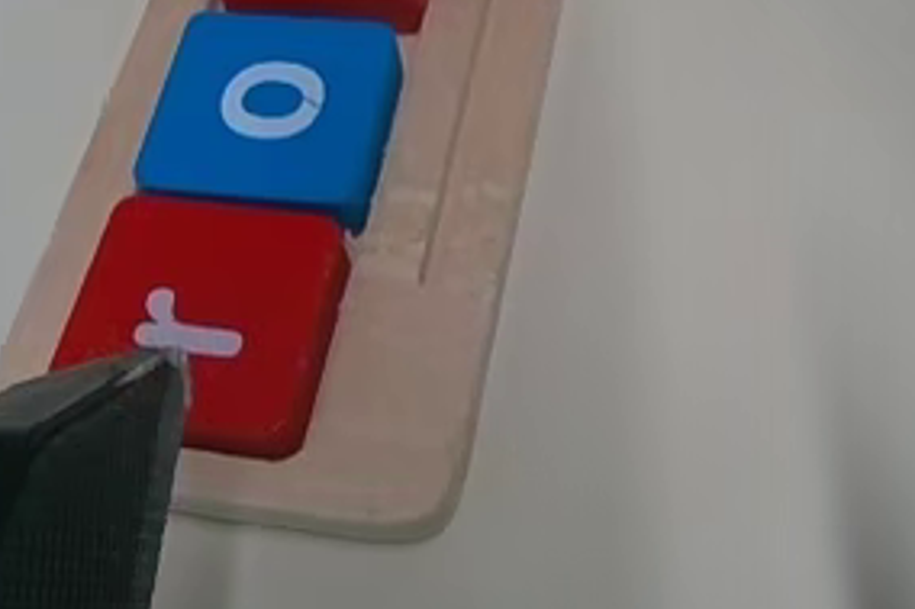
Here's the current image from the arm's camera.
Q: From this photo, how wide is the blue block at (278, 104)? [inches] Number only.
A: 1.2
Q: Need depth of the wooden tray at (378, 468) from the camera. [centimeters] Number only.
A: 14.7
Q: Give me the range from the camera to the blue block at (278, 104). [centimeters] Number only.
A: 17.0
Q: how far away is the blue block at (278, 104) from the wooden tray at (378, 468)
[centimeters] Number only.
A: 5.3
